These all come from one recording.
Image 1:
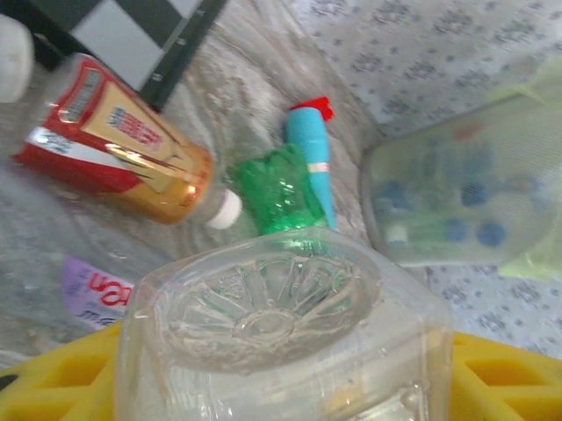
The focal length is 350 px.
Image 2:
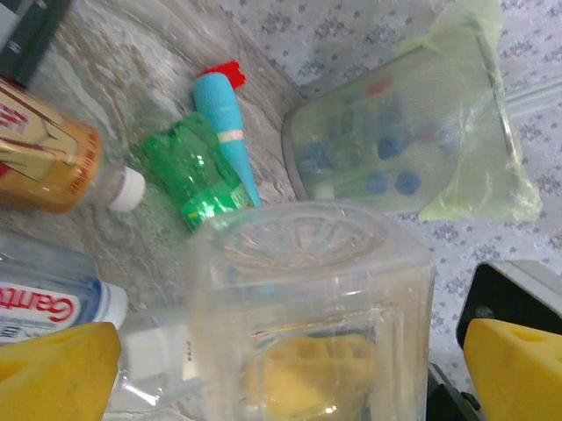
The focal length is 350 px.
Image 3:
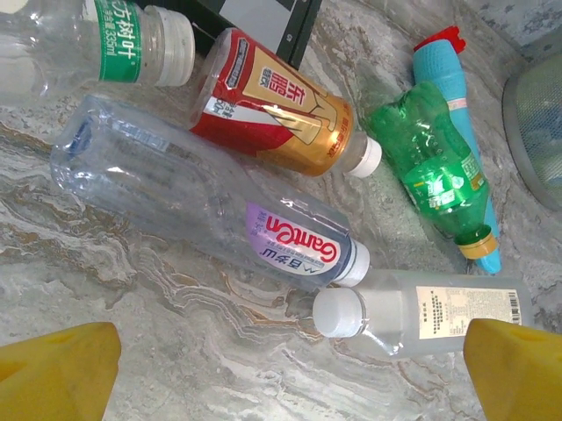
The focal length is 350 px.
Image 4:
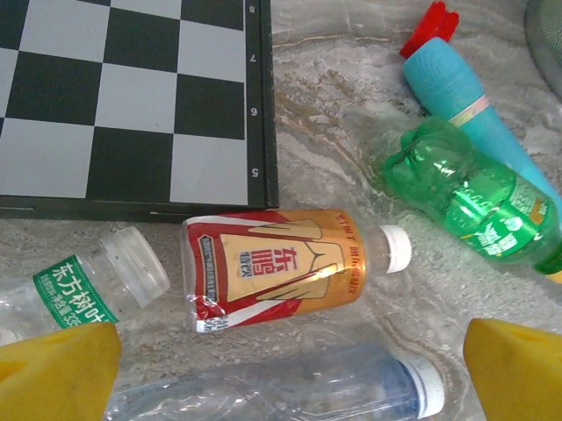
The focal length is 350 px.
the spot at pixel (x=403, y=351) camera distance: 9.2 inches
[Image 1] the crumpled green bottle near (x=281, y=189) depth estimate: 11.3 inches
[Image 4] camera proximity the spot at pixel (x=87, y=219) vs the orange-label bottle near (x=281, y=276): the orange-label bottle near (x=281, y=276)
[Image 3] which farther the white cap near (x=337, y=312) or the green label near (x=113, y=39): the white cap
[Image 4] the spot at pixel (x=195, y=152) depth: 7.5 inches
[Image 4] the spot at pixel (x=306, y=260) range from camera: 6.7 inches
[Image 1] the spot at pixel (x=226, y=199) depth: 9.4 inches
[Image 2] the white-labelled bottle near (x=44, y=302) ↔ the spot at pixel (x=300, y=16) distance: 20.2 inches
